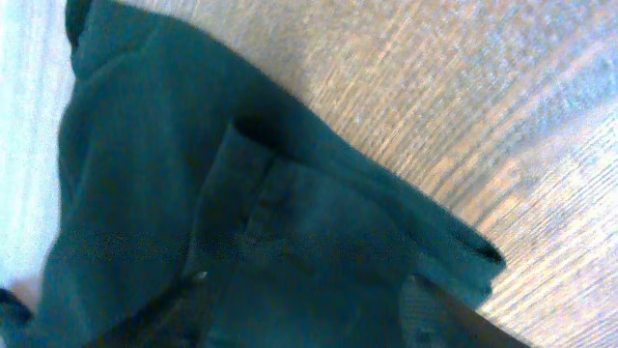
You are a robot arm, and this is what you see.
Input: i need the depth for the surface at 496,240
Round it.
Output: approximately 11 cm
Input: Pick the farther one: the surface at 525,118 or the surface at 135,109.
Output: the surface at 135,109
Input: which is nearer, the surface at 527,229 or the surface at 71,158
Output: the surface at 527,229
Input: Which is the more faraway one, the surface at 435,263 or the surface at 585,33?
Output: the surface at 435,263
